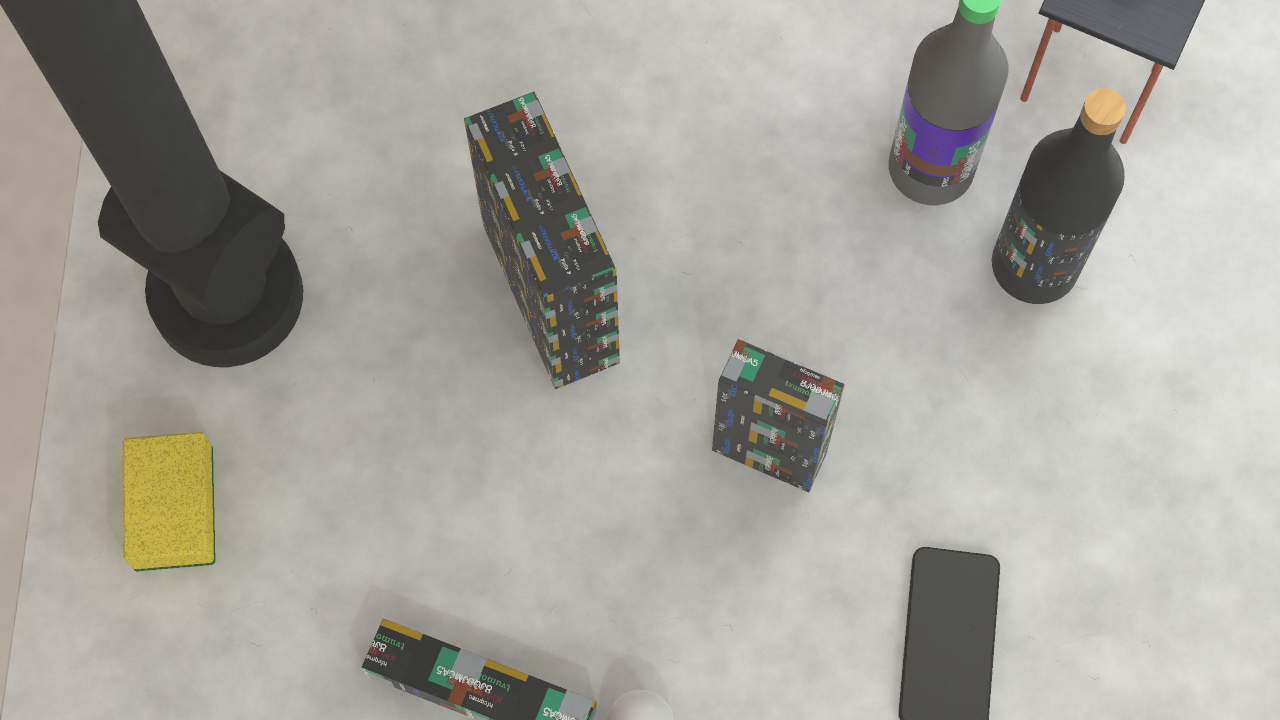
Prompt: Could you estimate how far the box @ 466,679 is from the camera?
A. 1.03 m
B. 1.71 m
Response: B

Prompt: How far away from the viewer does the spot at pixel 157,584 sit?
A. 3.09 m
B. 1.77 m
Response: B

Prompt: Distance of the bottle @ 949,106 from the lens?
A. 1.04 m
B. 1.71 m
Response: B

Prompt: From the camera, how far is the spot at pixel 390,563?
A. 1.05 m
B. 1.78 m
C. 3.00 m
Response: B

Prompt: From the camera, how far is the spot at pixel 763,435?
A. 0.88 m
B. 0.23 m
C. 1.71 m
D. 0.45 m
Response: C

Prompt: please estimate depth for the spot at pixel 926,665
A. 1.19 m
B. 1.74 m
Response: B

